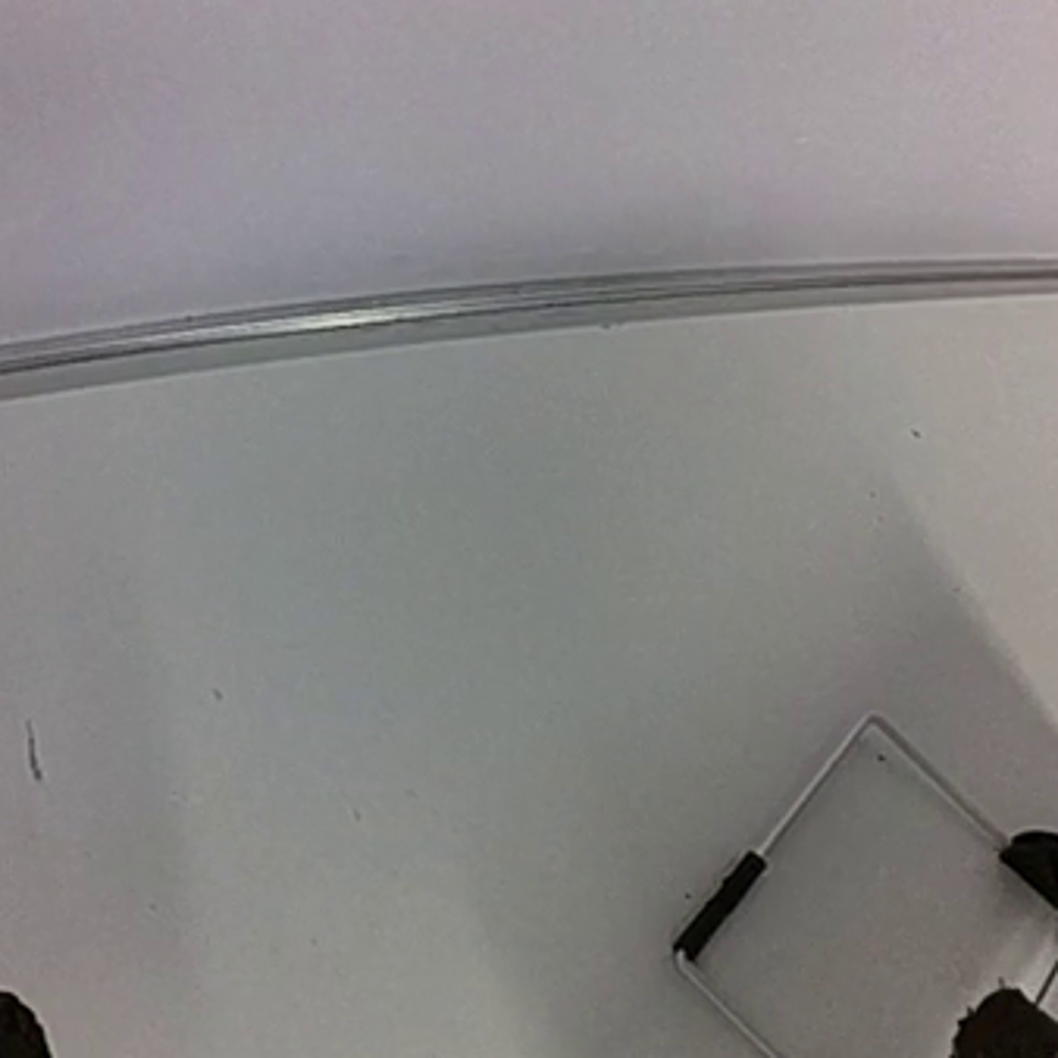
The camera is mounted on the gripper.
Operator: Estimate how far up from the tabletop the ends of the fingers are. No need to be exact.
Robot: 32 cm
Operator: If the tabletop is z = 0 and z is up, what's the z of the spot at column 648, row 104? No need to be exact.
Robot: 11 cm
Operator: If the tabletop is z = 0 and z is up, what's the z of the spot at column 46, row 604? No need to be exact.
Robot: 0 cm
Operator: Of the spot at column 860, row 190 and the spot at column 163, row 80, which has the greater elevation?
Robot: the spot at column 163, row 80
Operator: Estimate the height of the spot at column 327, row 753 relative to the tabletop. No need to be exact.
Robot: 0 cm
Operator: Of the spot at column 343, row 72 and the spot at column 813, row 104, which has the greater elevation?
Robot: the spot at column 343, row 72
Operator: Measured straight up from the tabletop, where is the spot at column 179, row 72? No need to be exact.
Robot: 15 cm
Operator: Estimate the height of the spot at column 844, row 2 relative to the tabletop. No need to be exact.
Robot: 19 cm
